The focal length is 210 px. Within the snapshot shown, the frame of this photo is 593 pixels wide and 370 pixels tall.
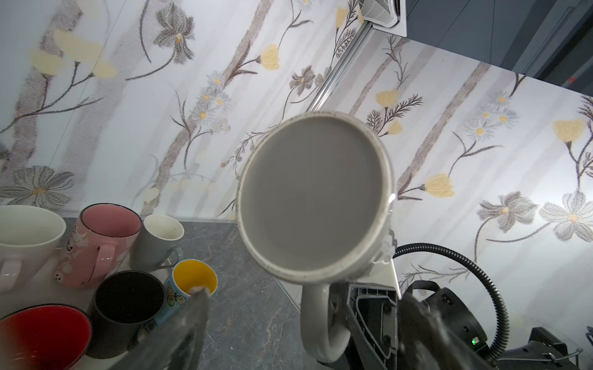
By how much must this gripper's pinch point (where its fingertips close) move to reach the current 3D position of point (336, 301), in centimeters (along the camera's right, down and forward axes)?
(2.3, 2.5, 4.6)

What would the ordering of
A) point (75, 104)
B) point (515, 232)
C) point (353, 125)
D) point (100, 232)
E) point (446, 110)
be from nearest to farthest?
point (353, 125)
point (100, 232)
point (75, 104)
point (515, 232)
point (446, 110)

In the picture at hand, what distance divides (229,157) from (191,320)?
0.711 m

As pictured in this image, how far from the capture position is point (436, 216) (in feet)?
2.073

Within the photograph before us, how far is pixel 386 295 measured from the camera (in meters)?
0.174

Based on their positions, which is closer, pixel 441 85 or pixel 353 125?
pixel 353 125

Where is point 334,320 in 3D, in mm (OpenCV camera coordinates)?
(21, 89, 143)

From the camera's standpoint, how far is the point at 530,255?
53.0 centimetres

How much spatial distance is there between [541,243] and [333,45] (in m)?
0.850

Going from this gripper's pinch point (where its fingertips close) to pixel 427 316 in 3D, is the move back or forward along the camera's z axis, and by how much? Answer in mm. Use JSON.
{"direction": "back", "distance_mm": 21}

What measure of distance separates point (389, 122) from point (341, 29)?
0.379 m

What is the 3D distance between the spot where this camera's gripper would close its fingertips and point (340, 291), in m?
0.057

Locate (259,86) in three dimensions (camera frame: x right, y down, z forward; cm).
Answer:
(-14.3, -29.5, 67.7)

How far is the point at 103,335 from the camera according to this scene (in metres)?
0.271

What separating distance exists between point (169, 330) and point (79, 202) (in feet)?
2.105

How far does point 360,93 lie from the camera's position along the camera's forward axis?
2.652 feet

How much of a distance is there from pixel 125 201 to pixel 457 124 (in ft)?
3.264

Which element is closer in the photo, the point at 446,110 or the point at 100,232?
the point at 100,232

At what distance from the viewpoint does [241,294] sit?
580 millimetres

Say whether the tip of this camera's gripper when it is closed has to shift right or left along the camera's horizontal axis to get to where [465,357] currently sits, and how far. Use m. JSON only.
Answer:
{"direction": "right", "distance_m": 0.048}

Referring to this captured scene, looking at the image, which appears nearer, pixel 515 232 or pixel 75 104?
pixel 75 104

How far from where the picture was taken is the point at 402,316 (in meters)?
0.082

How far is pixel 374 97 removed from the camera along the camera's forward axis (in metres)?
0.779

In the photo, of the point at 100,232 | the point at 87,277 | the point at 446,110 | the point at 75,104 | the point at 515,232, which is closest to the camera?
the point at 87,277

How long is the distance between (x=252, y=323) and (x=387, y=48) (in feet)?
3.176

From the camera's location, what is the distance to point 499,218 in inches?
22.35

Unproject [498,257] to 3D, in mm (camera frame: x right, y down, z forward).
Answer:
(525, 189, 556)
